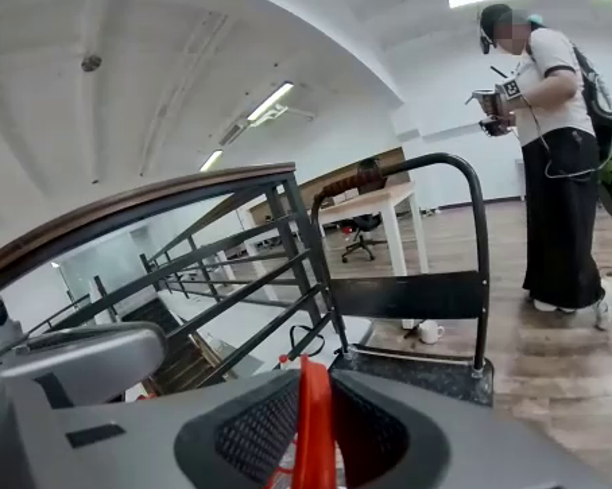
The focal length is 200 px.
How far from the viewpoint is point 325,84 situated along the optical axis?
12.312 feet

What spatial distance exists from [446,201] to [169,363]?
646.9 centimetres

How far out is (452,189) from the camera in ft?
11.018

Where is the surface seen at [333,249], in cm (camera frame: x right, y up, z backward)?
(44.4, -8.3, -326.0)

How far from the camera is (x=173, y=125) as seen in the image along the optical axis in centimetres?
366.0

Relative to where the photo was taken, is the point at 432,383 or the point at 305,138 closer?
the point at 432,383

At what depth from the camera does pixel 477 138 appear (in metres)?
2.779

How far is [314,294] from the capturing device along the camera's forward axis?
0.924m

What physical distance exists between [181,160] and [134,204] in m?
6.241

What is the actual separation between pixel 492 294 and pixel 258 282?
1.354m

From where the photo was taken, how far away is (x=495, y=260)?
4.216ft

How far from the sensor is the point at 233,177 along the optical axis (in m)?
0.680

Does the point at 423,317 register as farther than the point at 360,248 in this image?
No

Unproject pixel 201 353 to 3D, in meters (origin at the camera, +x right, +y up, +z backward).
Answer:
(-2.239, -2.245, -3.680)

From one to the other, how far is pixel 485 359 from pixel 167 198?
1117mm

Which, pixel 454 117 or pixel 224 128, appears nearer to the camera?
pixel 454 117

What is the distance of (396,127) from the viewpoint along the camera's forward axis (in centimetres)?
341.6
